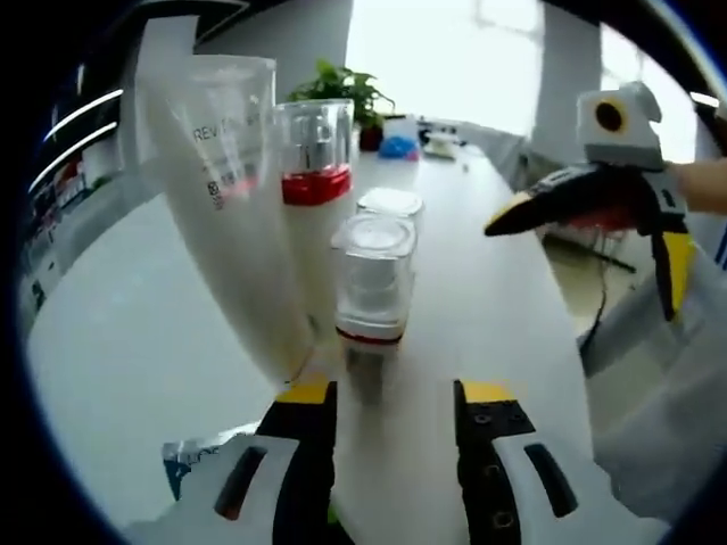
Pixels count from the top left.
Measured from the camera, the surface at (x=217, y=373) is 15.6 cm away.
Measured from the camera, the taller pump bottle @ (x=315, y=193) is 10.3 cm away.
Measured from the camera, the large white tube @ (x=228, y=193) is 6.3 cm away.
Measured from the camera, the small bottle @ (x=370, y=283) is 7.7 cm away.
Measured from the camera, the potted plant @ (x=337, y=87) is 65.1 cm away.
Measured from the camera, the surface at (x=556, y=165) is 143.2 cm away.
